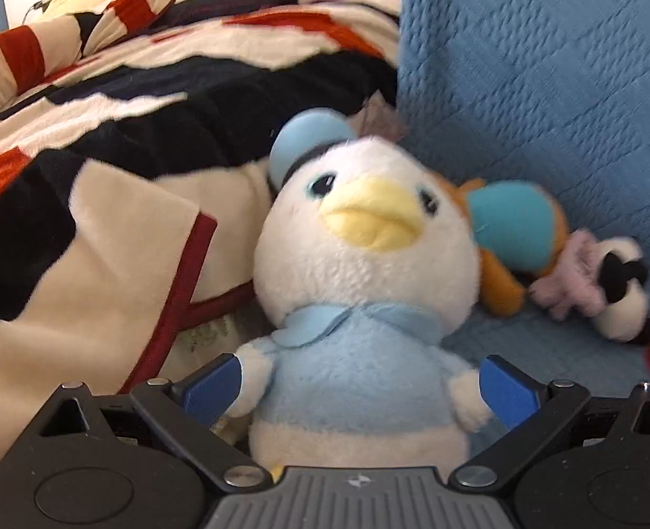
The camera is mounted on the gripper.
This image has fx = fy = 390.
Question: How far off is the spot at pixel 413,81 from whoever took this picture?
Answer: 340 mm.

Question: Can you estimate how far the white duck plush at 362,274 is from the spot at pixel 504,39?
Answer: 266 mm.

Question: What's the range from the camera to the spot at pixel 284,2?
Answer: 659 mm.

Question: How much more remote from the camera is the spot at pixel 461,169 than the spot at pixel 504,39?
Answer: 98 mm.

Question: Range to the white duck plush at 362,274?
Answer: 183 mm.

Question: The spot at pixel 453,94 to the spot at pixel 413,81, how far?
Answer: 39 mm.

